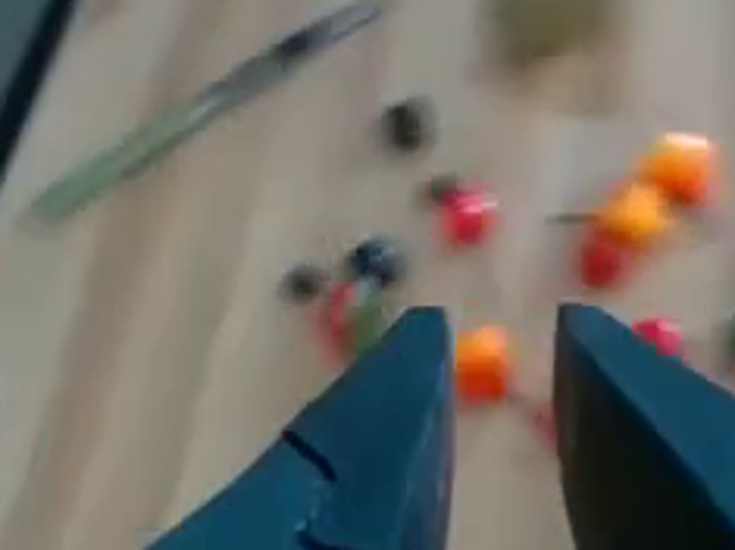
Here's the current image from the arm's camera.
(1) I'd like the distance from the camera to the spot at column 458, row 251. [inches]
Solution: 19.0 in, roughly.
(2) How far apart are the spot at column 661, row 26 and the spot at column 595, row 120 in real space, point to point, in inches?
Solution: 2.7 in
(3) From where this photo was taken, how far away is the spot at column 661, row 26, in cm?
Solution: 52.3 cm or so.
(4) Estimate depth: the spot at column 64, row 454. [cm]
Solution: About 46.8 cm from the camera.
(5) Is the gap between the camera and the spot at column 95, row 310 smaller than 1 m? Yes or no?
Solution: yes
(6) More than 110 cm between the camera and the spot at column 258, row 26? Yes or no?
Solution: no
